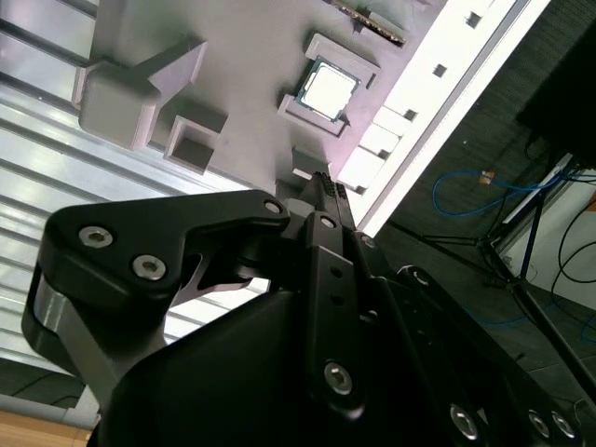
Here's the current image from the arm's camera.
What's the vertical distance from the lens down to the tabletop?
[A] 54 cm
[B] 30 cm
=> B
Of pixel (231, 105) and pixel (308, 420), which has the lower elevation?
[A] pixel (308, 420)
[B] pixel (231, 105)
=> B
